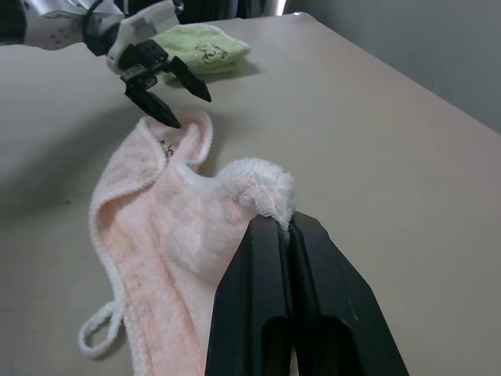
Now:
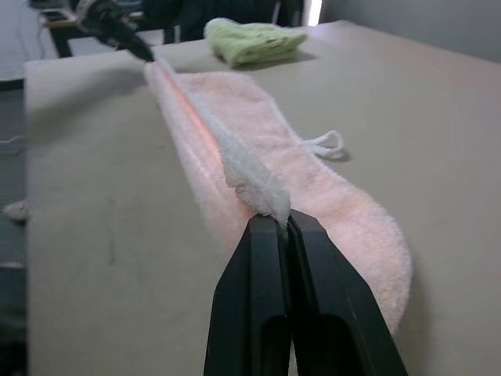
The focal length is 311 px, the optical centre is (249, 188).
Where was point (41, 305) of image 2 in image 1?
out of view
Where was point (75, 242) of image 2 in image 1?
out of view
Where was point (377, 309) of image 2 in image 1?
on the gripper
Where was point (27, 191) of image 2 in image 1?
out of view
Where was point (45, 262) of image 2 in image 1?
out of view
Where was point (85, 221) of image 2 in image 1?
out of view
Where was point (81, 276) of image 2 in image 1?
out of view
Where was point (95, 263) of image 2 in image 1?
out of view
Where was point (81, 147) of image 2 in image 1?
out of view
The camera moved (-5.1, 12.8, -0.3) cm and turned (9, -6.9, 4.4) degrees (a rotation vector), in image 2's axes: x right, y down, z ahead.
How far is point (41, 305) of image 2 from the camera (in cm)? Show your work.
Same point in image 1: out of view, so can't triangulate
Depth ≈ 19.2 cm
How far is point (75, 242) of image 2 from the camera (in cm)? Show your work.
Same point in image 1: out of view, so can't triangulate
Depth ≈ 23.0 cm
